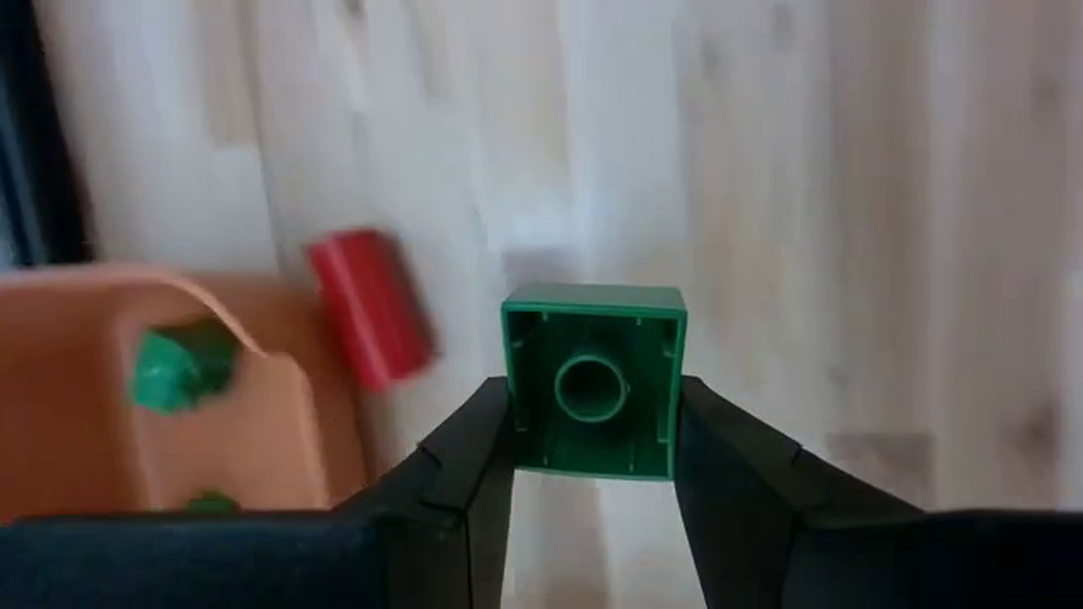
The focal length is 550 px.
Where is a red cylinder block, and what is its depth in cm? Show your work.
Location: (369, 301)
Opposite edges: (343, 230), (400, 379)
Apparent span = √((400 − 343)² + (379 − 230)²) = 160 px
Physical span ≈ 6.0 cm
Distance = focal length × physical span / apparent span = 550 × 6.0 / 160 = 20.6 cm
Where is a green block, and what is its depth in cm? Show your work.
Location: (593, 335)
Opposite edges: (508, 376), (679, 384)
Apparent span = √((679 − 508)² + (384 − 376)²) = 171 px
Physical span ≈ 3.0 cm
Distance = focal length × physical span / apparent span = 550 × 3.0 / 171 = 9.6 cm
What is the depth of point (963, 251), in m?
0.20
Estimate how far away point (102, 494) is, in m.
0.25
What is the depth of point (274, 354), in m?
0.17
